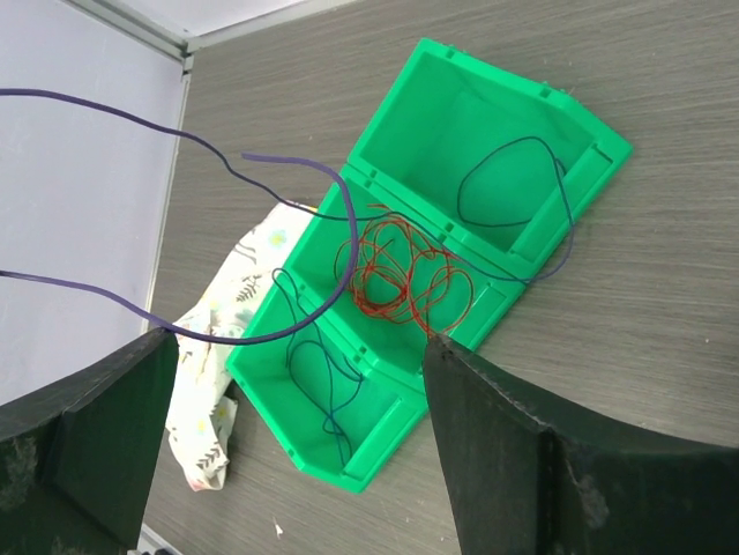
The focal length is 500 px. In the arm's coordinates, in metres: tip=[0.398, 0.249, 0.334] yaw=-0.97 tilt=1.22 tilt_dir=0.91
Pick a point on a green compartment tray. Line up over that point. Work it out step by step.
Green compartment tray: at (462, 109)
Spot straight below the gripper: (564, 377)
Gap right in the picture ≈ -0.057 m
Gap up in the picture ≈ 0.248 m
Picture right, in the arm's axes = (cos(yaw), sin(yaw)) = (cos(-0.97), sin(-0.97)) = (0.565, -0.825)
Picture up, in the arm's axes = (-sin(yaw), cos(yaw)) = (0.825, 0.565)
Move = gap right × picture right + gap up × picture up = -0.057 × (0.565, -0.825) + 0.248 × (0.825, 0.565) = (0.172, 0.187) m
Goal = tip + move = (0.398, 0.249) + (0.172, 0.187) = (0.570, 0.436) m
Distance to move = √(0.172² + 0.187²) = 0.254 m
Already lined up (within 0.02 m)? 0.254 ≥ 0.02, so no
